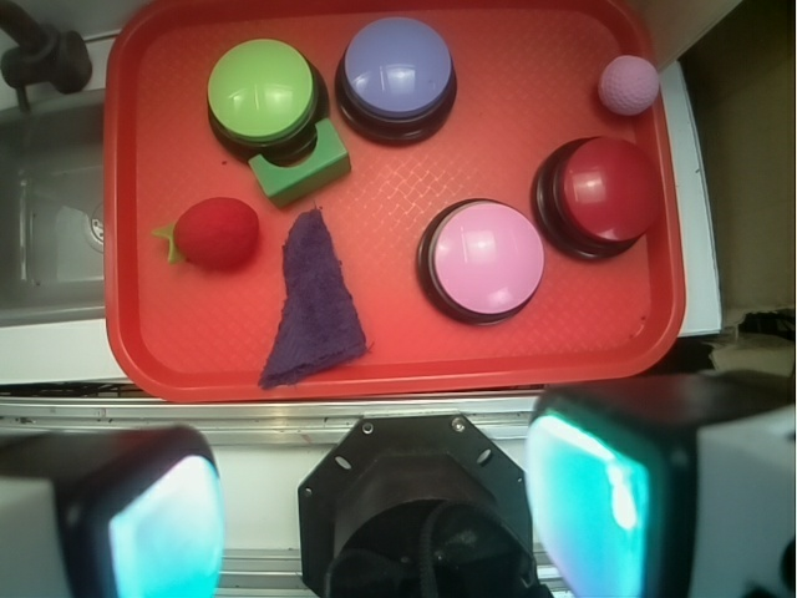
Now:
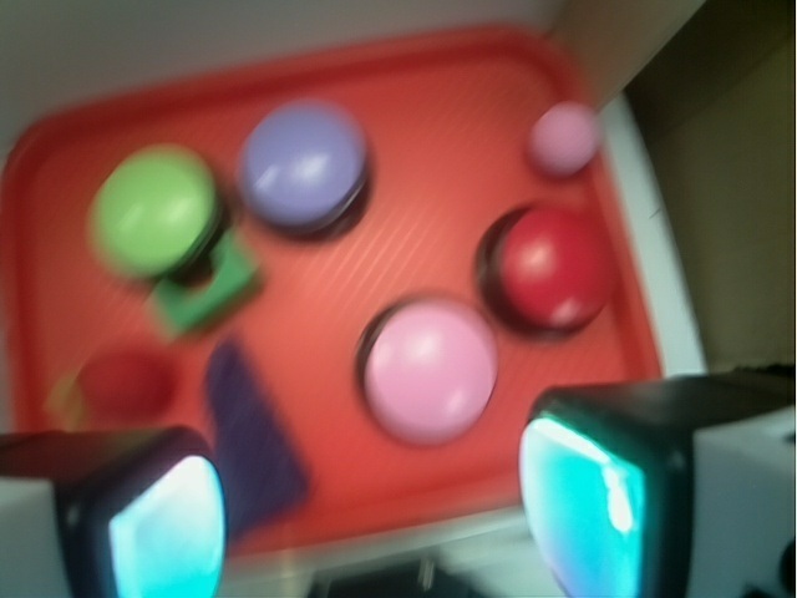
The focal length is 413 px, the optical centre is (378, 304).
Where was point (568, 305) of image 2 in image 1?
[613, 227]
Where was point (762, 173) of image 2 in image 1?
[792, 142]
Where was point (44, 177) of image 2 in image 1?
[154, 54]
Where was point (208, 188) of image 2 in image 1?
[310, 80]
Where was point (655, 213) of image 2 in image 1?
[697, 171]
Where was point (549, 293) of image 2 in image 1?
[598, 214]
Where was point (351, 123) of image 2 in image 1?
[440, 46]
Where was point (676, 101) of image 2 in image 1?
[728, 74]
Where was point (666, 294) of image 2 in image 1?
[695, 242]
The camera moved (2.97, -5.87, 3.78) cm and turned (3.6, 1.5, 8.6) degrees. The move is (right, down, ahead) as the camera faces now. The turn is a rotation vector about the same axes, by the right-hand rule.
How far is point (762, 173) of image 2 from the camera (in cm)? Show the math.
Match in image 1: (792, 142)
Lens distortion: too large to triangulate
Depth by eye ≈ 22.1 cm
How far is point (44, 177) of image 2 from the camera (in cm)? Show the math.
Match in image 1: (154, 54)
Lens distortion: too large to triangulate
Depth by eye ≈ 28.2 cm
